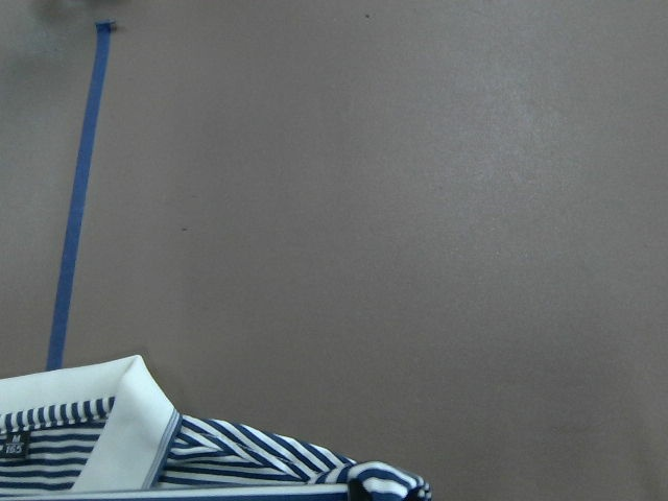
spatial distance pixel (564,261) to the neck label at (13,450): 308 mm
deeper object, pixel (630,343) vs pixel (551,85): Pixel (551,85)
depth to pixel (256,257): 275 mm
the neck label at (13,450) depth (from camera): 258 mm
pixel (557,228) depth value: 253 mm
